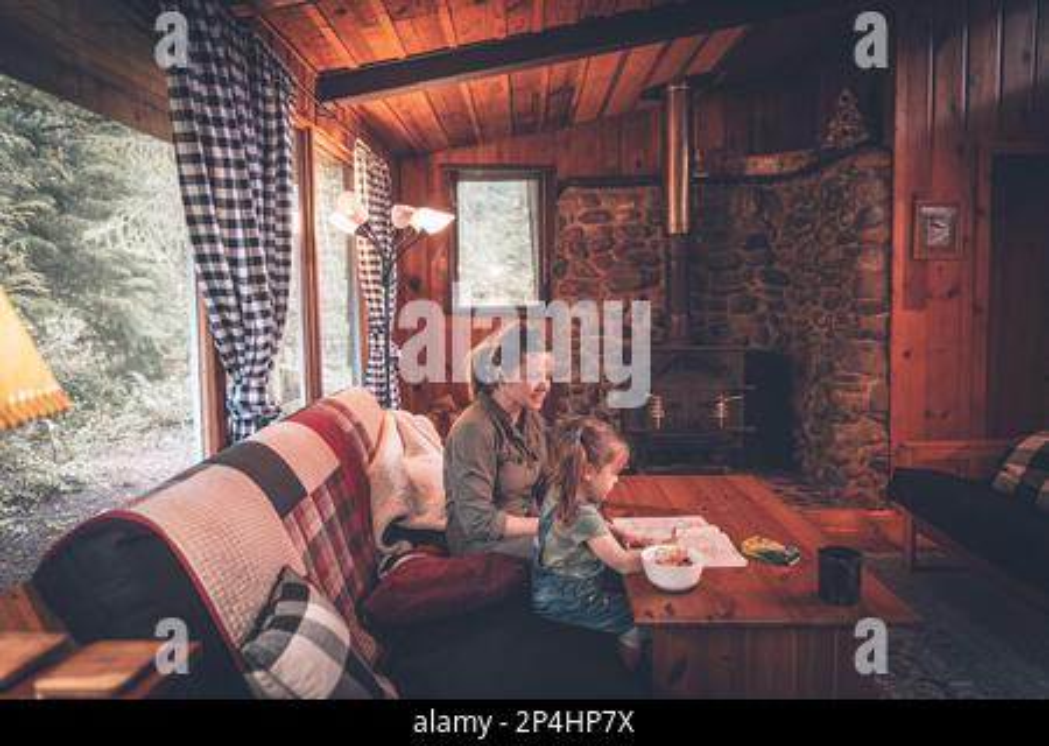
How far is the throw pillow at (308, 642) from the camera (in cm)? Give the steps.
Edges: (247, 683), (392, 684)
True size: about 22.7 cm
Apparent size = sqrt((392 - 247)^2 + (684 - 683)^2) = 145 px
Focal length: about 780 px
Distance = focal length * true size / apparent size = 780 * 22.7 / 145 = 122.1 cm
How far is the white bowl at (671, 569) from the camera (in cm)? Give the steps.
Edges: (642, 568), (704, 568)
True size: about 13.3 cm
Apparent size = 704 - 642 = 62 px
Distance = focal length * true size / apparent size = 780 * 13.3 / 62 = 167.3 cm
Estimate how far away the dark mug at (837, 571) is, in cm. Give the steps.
Edges: (839, 545), (839, 605)
True size: about 12.4 cm
Apparent size = 605 - 545 = 60 px
Distance = focal length * true size / apparent size = 780 * 12.4 / 60 = 161.2 cm
